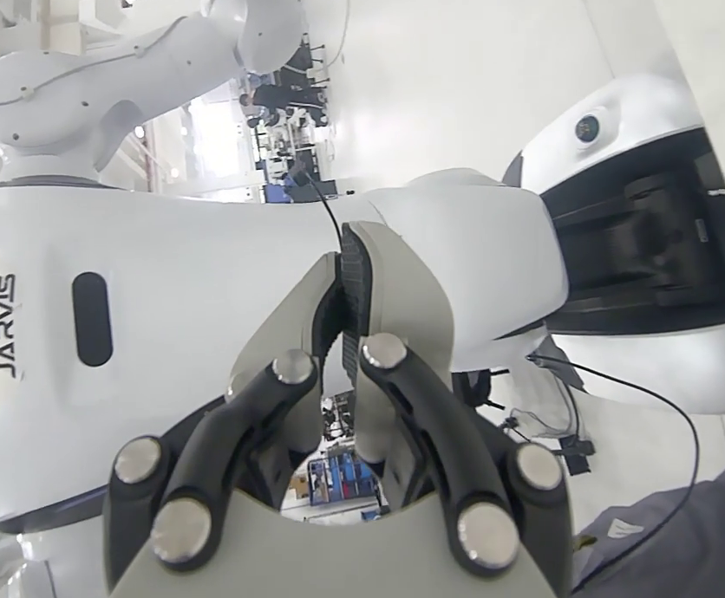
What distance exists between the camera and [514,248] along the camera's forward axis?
0.445 m

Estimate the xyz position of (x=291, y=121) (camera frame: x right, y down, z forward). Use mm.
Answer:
(-716, -1915, 4311)

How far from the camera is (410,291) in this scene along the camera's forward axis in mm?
104

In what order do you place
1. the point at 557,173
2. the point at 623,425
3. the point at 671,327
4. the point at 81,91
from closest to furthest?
the point at 81,91 < the point at 671,327 < the point at 557,173 < the point at 623,425

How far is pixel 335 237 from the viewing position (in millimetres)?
399

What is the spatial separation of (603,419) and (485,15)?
1553 mm

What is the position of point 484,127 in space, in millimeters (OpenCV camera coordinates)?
(541, -730, 1761)

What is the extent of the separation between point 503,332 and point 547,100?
1284 millimetres

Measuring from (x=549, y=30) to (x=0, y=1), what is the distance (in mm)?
5089

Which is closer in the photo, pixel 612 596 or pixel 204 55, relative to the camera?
pixel 204 55

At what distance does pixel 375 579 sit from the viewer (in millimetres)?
59

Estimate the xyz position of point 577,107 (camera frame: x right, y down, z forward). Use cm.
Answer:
(39.6, -34.5, 74.7)

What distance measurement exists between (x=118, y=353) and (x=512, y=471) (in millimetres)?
310

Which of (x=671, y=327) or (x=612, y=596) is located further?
(x=671, y=327)

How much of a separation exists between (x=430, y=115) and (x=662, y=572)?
7.049ft

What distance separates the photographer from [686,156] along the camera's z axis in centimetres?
62.7

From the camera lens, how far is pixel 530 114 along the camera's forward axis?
58.52 inches

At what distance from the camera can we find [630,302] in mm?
777

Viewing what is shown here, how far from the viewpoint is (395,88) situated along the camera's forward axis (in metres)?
2.597

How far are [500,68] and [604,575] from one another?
5.424ft

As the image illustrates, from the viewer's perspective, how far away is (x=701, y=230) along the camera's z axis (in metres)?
0.643

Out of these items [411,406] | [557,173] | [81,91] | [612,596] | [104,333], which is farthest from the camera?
[557,173]

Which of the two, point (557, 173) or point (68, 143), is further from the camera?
point (557, 173)
